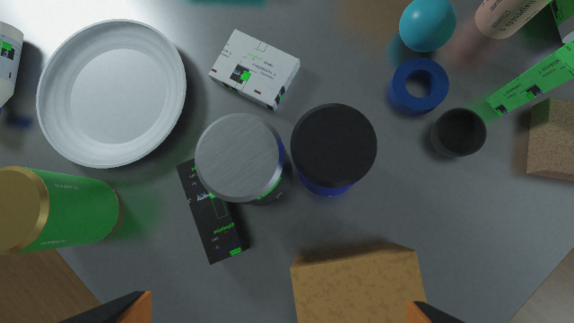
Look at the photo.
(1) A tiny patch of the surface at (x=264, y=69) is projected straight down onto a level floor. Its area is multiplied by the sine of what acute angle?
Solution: approximately 90 degrees
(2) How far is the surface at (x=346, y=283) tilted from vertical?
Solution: approximately 90 degrees
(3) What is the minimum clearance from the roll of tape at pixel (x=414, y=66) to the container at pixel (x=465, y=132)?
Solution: approximately 0.011 metres
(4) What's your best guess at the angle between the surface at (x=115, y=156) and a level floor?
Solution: approximately 25 degrees
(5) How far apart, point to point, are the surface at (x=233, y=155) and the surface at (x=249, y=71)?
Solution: approximately 0.145 metres
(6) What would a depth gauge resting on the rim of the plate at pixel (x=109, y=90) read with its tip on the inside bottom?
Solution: approximately 0.016 metres
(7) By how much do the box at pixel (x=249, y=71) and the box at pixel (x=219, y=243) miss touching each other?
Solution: approximately 0.077 metres
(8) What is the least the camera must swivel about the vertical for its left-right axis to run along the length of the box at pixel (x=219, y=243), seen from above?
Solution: approximately 68 degrees
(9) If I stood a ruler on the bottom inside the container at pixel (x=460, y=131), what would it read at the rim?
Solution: approximately 0.018 metres
